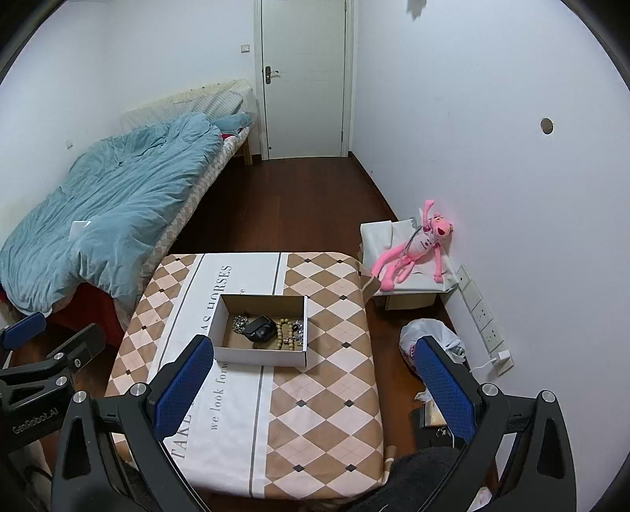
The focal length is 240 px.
the pink plush toy at (414,248)-the shallow cardboard box at (221,338) closer to camera	The shallow cardboard box
depth to the surface at (316,329)	0.485 metres
measured depth of the checked cloth at (315,394)	0.387 metres
estimated depth of the surface at (499,376)	0.558 metres
range the pink plush toy at (414,248) to the checked cloth at (315,394)	0.763 metres
closer one (the black pouch at (260,330), the surface at (329,196))	The black pouch at (260,330)
farther from lens, the white plastic bag at (431,327) or the surface at (265,245)	The surface at (265,245)
the surface at (125,158) depth estimate	1.338 metres
